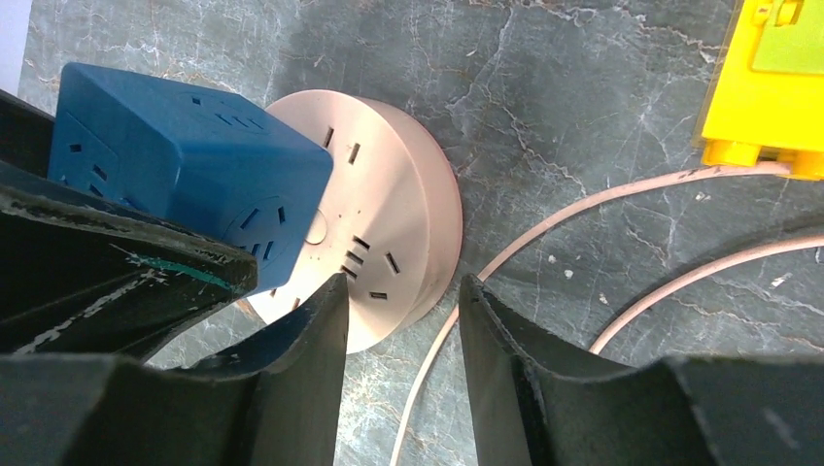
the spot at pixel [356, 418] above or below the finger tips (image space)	below
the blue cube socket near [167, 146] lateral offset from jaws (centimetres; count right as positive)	-6
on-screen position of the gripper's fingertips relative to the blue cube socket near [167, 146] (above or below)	below
